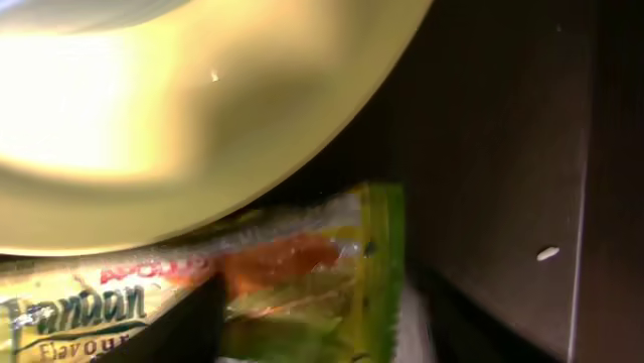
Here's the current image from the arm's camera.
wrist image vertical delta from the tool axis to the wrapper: up: 2.2 cm
